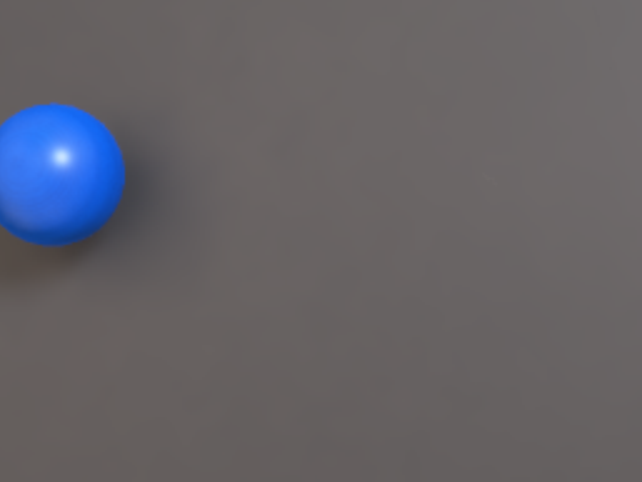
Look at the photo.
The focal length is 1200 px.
Going straight from point (118, 161) to the ball at (53, 176) covers 1.4 centimeters.
The distance from the camera to the ball at (53, 176) comes out to 20.4 centimeters.
In camera coordinates, point (595, 470) has a depth of 20.4 centimeters.
The camera is separated from point (118, 161) by 21.4 centimeters.
Point (388, 415) and point (598, 360) are 3.7 centimeters apart.
The camera depth at point (306, 245) is 21.9 centimeters.
